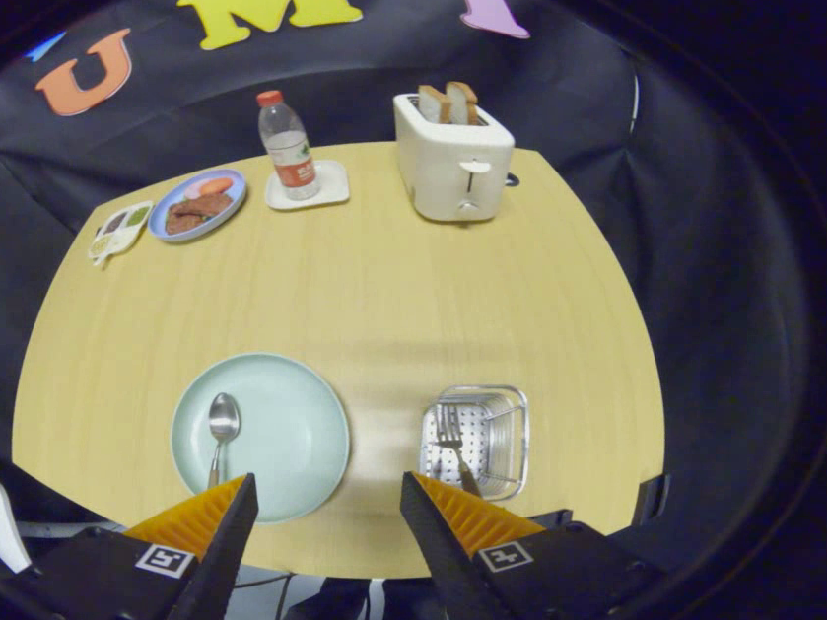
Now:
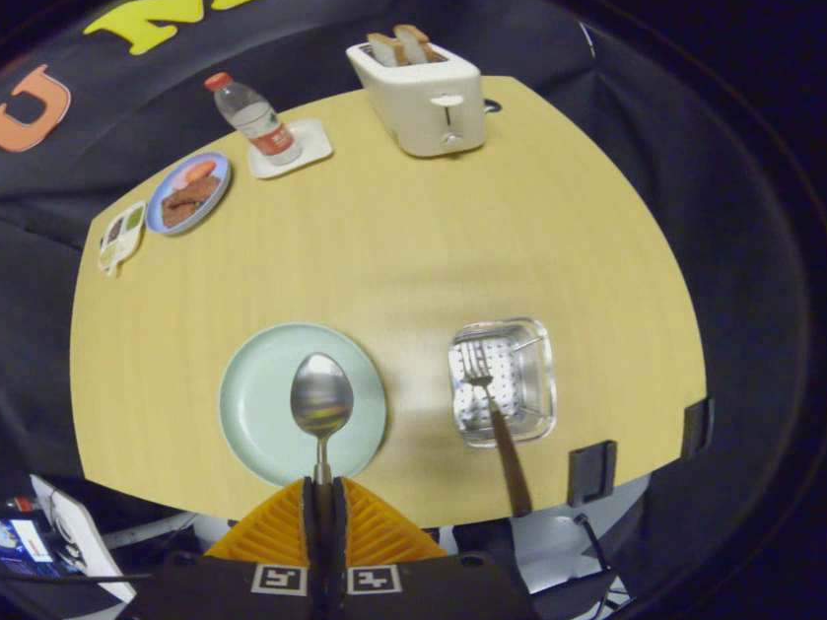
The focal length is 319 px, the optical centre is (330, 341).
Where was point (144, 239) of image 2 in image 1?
[141, 238]
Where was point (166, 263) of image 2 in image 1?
[155, 268]
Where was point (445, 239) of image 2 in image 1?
[437, 301]
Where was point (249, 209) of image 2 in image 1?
[253, 235]
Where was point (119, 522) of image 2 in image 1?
[36, 516]
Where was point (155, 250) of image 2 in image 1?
[148, 253]
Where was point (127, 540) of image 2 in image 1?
[41, 533]
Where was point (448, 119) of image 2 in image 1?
[470, 186]
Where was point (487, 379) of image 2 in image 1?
[457, 443]
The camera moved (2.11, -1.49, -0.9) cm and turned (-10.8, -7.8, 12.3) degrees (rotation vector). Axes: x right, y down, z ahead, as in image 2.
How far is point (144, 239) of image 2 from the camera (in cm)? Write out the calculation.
Same point in image 1: (141, 238)
Lens distortion: too large to triangulate
Depth by eye ≈ 52.5 cm
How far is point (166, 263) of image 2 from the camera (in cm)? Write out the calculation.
Same point in image 1: (155, 268)
Lens distortion: too large to triangulate
Depth by eye ≈ 48.3 cm
